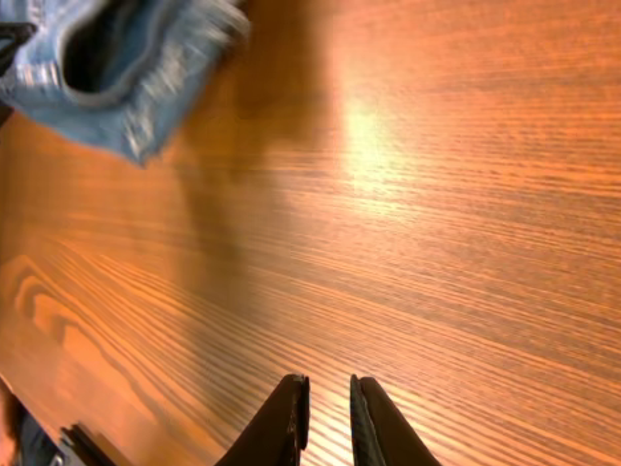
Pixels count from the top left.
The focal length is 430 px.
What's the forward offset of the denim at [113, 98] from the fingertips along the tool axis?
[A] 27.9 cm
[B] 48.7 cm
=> A
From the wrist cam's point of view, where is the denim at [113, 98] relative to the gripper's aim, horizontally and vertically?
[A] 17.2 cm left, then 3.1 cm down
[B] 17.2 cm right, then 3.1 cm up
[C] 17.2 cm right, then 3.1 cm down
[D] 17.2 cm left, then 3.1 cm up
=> D
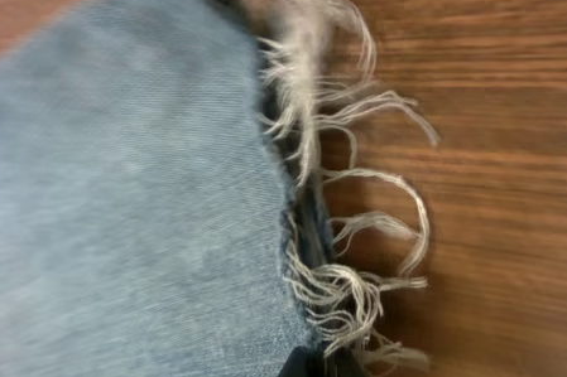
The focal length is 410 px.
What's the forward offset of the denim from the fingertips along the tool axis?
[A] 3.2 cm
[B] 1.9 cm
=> A
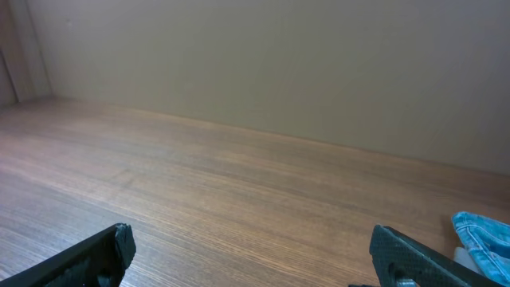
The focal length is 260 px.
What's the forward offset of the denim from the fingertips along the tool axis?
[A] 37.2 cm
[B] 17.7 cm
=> B
